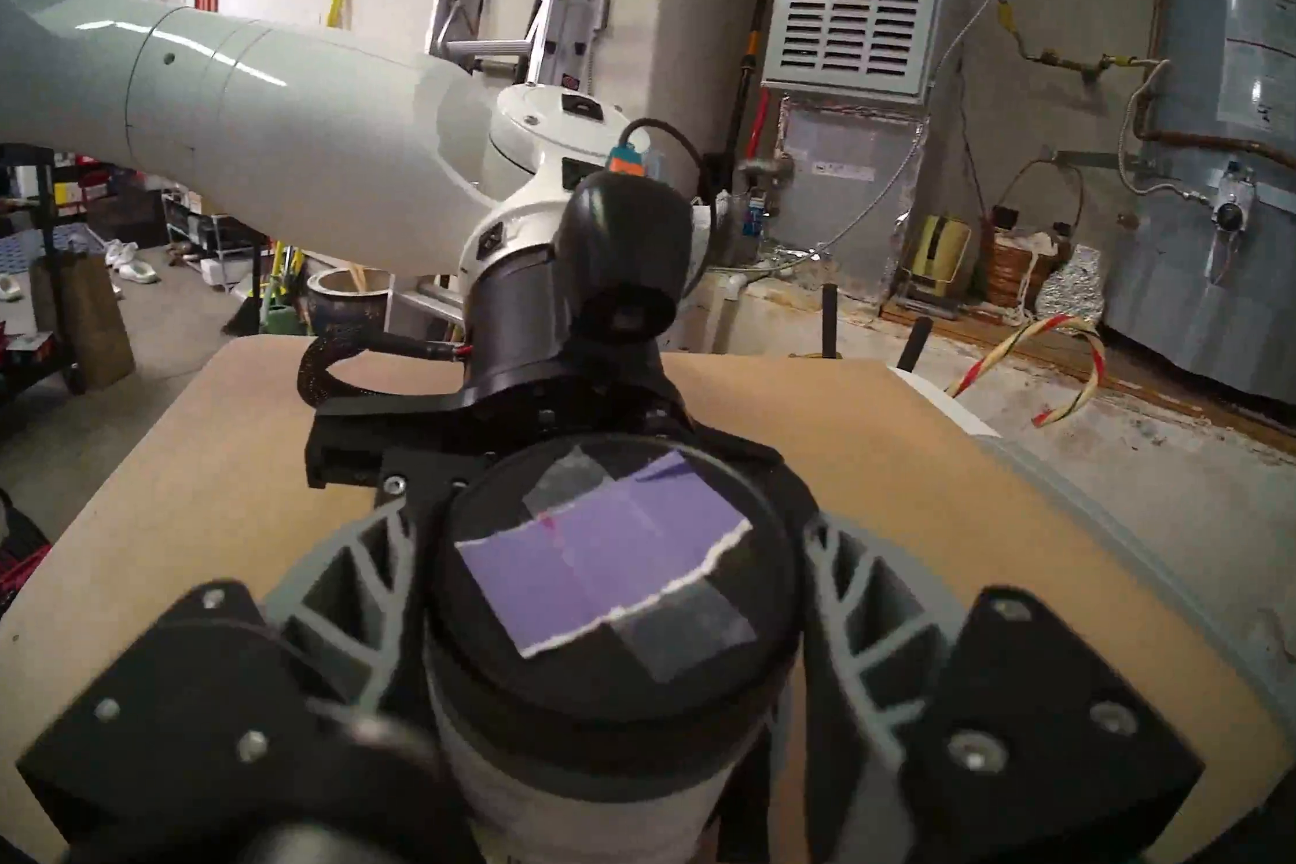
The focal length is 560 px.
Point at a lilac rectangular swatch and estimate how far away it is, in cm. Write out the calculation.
Pixel: (651, 531)
Edges: (489, 603), (727, 502)
Span in the image = √((727 − 489)² + (603 − 502)²) = 259 px
Real span ≈ 4.5 cm
Depth = focal length × real span ÷ span in the image = 560 × 4.5 ÷ 259 = 9.7 cm
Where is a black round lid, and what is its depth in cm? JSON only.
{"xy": [590, 678], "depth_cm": 7.6}
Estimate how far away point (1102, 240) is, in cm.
126.5
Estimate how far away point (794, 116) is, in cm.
135.5
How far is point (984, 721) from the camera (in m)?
0.05
